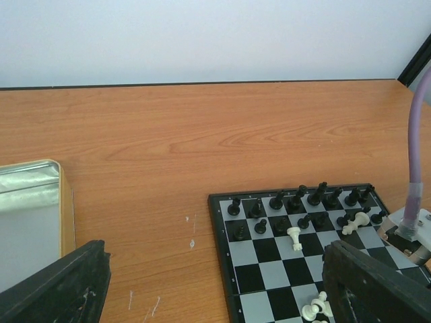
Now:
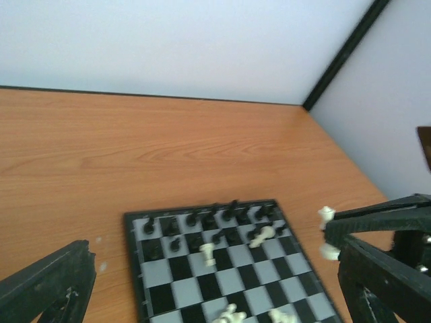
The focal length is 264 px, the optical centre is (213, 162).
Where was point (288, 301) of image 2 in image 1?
hidden
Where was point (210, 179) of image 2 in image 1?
[293, 162]
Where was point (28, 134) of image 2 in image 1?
[125, 125]
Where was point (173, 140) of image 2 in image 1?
[253, 125]
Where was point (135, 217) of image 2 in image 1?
[220, 198]
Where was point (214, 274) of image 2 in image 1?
[303, 259]
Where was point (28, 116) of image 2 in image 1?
[124, 108]
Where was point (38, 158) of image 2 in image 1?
[133, 145]
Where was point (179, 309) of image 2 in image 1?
[267, 291]
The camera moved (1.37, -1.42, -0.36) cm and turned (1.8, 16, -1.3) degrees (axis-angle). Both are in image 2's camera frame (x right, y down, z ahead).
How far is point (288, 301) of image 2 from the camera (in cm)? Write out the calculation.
Same point in image 1: hidden, so can't triangulate
Depth ≈ 36.6 cm
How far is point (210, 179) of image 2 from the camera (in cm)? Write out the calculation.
Same point in image 1: (293, 162)
Lens distortion: small
With the camera's turn undone = (293, 162) rotated by (-1.8, -16, 1.3) degrees = (217, 171)
Disparity in y = 171 − 179 = -8 px, too small to triangulate
Depth ≈ 50.5 cm
